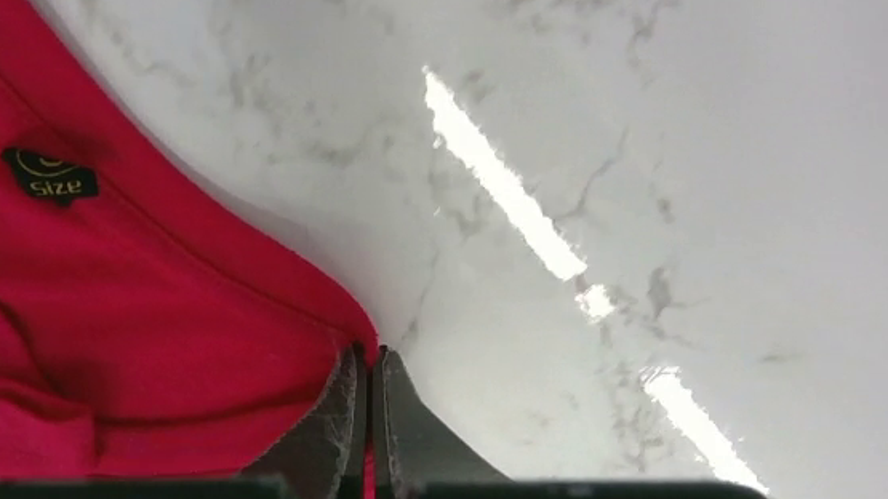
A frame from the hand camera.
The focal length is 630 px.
If someone slid the small dark label over to the red cloth @ (117, 333), would it travel up or down in the frame? Answer in JSON. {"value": "down"}
If the camera stays put, does the red cloth @ (117, 333) need to go right or left to end up horizontally centred? Answer in JSON. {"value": "right"}
which direction does the small dark label have to move sideways to be centered in the pic? Answer in JSON. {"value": "right"}
